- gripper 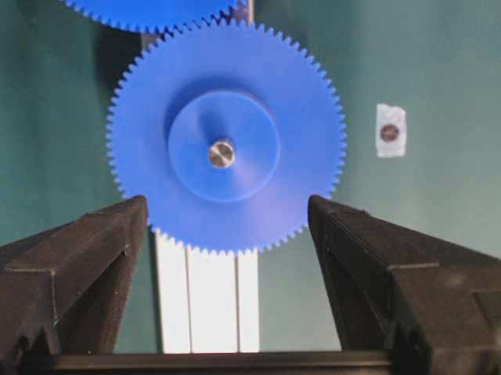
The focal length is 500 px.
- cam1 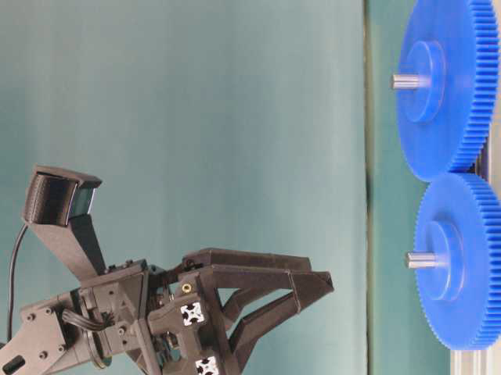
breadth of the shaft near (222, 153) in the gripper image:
12 mm
